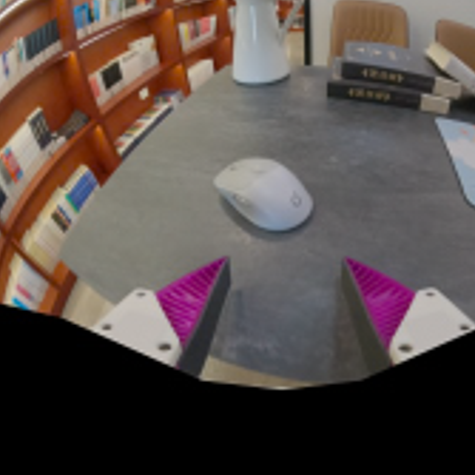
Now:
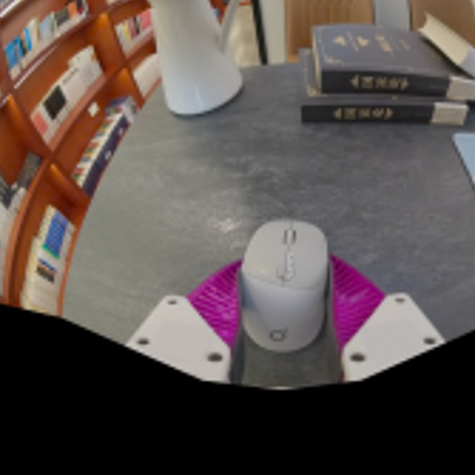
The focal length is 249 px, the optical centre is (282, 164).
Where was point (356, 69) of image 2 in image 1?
[366, 64]
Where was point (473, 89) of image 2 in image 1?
[456, 89]
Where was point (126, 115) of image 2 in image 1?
[173, 105]
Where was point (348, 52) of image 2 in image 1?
[364, 56]
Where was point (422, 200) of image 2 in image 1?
[400, 143]
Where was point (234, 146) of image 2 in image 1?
[278, 102]
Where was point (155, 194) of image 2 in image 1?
[217, 119]
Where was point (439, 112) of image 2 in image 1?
[425, 101]
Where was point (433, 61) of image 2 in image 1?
[426, 68]
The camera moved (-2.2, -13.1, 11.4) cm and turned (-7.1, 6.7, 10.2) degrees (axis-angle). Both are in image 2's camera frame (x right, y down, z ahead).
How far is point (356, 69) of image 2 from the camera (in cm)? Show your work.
Same point in image 1: (366, 64)
Lens distortion: too large to triangulate
Depth ≈ 26.6 cm
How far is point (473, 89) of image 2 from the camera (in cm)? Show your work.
Same point in image 1: (456, 89)
Lens distortion: too large to triangulate
Depth ≈ 25.9 cm
